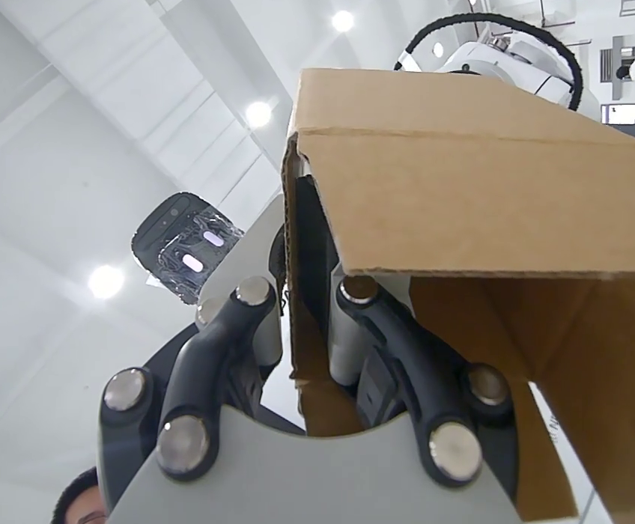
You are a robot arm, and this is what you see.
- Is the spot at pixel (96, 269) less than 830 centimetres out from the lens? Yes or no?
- Yes
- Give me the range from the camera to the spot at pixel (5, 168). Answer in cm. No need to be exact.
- 289 centimetres, roughly.
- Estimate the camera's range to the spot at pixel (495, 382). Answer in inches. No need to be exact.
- Depth: 3 inches.
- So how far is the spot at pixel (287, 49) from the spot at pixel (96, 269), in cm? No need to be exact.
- 282 centimetres or so.
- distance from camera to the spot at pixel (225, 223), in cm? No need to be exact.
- It's roughly 57 centimetres from the lens.
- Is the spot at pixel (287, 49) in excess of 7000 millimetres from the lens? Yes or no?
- No
